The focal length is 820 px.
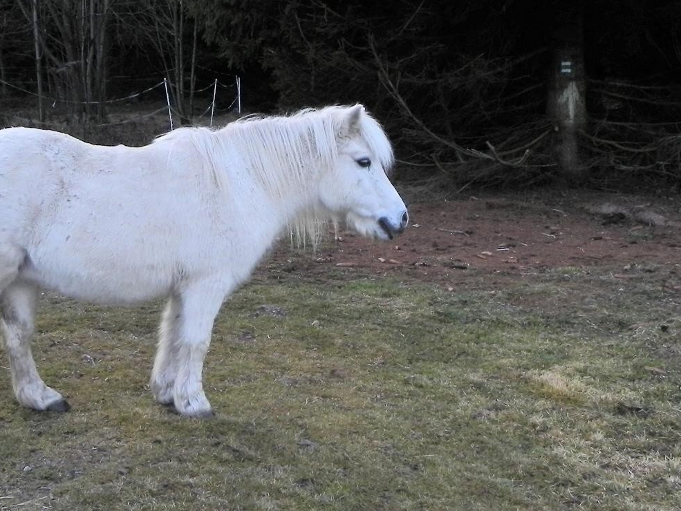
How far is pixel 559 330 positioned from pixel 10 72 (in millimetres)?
20787

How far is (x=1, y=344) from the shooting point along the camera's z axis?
196 inches

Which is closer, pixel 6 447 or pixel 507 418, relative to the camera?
pixel 6 447

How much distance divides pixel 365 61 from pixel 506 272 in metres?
4.73

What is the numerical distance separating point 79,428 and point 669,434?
298 cm

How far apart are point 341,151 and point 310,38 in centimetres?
722

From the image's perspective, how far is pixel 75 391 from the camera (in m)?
4.42

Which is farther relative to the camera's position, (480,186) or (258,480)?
(480,186)

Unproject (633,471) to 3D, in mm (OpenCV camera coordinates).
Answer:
(1357, 1007, 3843)

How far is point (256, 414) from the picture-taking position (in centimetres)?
428

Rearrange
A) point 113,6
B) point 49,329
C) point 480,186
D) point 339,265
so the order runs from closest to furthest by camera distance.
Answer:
point 49,329 → point 339,265 → point 480,186 → point 113,6

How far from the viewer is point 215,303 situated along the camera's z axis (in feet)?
13.4

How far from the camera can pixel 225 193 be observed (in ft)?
13.4

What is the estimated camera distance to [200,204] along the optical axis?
401 centimetres

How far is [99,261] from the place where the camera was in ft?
12.4

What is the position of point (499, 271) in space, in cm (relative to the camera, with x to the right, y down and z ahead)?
(144, 15, 753)

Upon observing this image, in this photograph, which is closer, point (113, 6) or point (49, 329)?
point (49, 329)

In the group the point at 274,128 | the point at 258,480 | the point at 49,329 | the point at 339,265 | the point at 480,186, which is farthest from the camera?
the point at 480,186

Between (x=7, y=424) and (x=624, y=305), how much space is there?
4593 millimetres

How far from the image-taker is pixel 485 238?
8862 millimetres

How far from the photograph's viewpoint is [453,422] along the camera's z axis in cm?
436

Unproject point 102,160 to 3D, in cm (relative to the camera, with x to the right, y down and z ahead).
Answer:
(-116, -46, 394)

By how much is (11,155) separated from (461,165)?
8021 millimetres
